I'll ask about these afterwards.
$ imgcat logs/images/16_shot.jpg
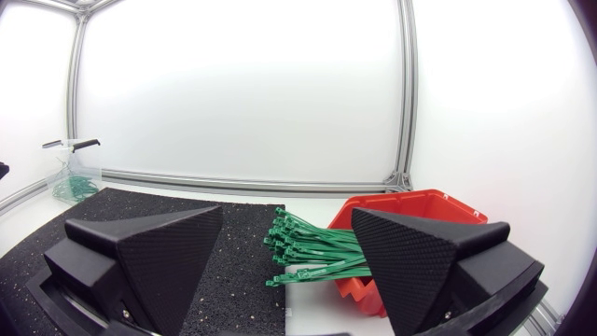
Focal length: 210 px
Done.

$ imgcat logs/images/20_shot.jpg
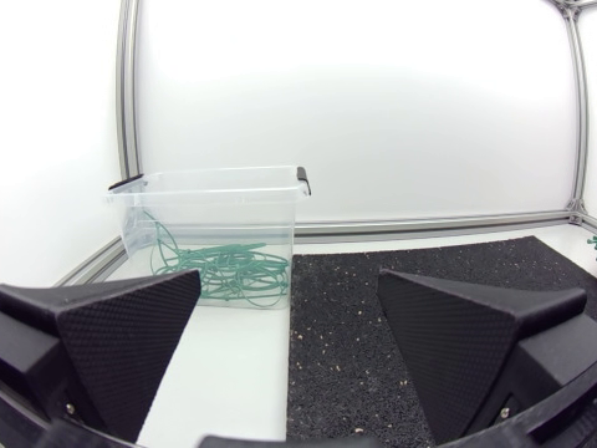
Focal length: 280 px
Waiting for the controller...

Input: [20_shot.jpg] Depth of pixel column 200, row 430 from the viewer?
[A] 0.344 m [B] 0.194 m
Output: B
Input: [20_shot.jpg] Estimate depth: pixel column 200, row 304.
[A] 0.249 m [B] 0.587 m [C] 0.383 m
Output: C
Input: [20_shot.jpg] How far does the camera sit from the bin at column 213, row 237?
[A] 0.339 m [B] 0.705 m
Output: A
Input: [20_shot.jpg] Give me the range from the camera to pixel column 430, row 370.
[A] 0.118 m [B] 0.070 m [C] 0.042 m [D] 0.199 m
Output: B
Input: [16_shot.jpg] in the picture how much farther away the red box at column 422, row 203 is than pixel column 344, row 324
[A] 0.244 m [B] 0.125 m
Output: B
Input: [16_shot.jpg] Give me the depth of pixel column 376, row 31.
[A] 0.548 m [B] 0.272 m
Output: A
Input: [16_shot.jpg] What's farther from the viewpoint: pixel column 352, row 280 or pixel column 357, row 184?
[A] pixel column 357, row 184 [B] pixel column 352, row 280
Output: A
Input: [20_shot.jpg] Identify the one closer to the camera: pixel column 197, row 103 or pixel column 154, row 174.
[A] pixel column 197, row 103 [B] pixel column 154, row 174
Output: B
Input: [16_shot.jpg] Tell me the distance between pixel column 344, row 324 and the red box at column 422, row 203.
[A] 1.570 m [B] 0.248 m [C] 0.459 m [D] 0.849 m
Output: B
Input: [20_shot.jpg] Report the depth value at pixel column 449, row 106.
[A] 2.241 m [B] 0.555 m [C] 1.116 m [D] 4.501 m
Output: B
